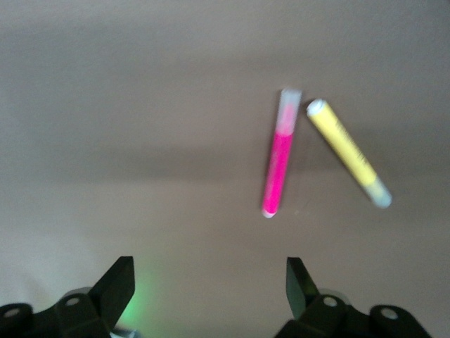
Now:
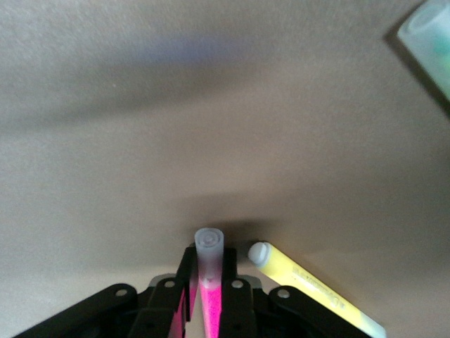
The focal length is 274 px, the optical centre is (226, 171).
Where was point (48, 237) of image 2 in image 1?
[170, 87]
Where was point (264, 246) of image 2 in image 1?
[320, 101]
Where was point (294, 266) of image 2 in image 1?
[336, 122]
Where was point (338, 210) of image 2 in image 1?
[373, 78]
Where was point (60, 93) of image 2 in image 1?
out of view
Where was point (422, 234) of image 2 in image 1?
[428, 104]
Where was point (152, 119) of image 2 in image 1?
out of view
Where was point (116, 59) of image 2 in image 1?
out of view
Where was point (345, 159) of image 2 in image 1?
[384, 33]
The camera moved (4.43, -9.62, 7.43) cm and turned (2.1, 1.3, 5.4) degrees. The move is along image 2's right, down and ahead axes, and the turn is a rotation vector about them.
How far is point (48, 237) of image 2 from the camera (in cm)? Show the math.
In image 1: (170, 87)
Lens distortion: small
Corrected for the turn = (170, 87) rotated by (-2.1, -1.3, -5.4) degrees = (157, 103)
Shift in y = 103 − 237 = -134 px
Pixels from centre = 103 − 171 = -68 px
Depth = (focal length × move down − pixels from centre × move ahead) ÷ shift = (274 × (-9.62) − (-68) × 7.43) ÷ (-134) = (-2635.88 − (-505.24)) ÷ (-134) = -2130.64 ÷ (-134) = 15.9 cm
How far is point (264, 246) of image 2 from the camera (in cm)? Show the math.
In image 1: (320, 101)
Lens distortion: small
Corrected for the turn = (320, 101) rotated by (-2.1, -1.3, -5.4) degrees = (306, 104)
Shift in y = 104 − 246 = -142 px
Pixels from centre = 104 − 171 = -67 px
Depth = (focal length × move down − pixels from centre × move ahead) ÷ shift = (274 × (-9.62) − (-67) × 7.43) ÷ (-142) = (-2635.88 − (-497.81)) ÷ (-142) = -2138.07 ÷ (-142) = 15.1 cm
